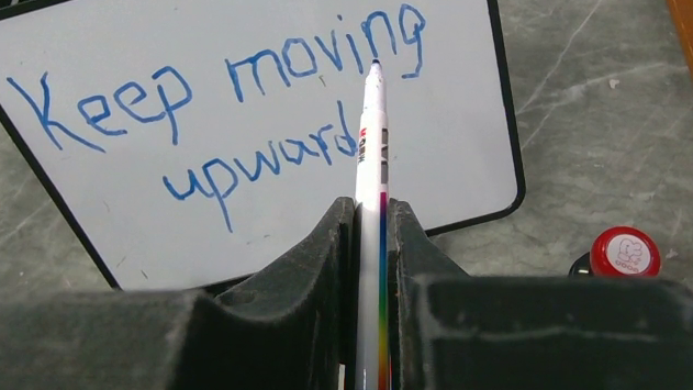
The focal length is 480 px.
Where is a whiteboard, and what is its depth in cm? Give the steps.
Location: (186, 144)
Endpoints: (26, 157), (502, 43)
Size in pixels = sqrt((502 - 26)^2 + (157 - 43)^2) = 489 px
Real size: about 29.8 cm
Distance from the camera = focal length * real size / size in pixels = 480 * 29.8 / 489 = 29.3 cm
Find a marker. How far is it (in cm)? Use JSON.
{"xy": [367, 377], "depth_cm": 10.0}
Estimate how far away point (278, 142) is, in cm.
29.7
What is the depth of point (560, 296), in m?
0.03
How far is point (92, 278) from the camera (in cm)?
38.5
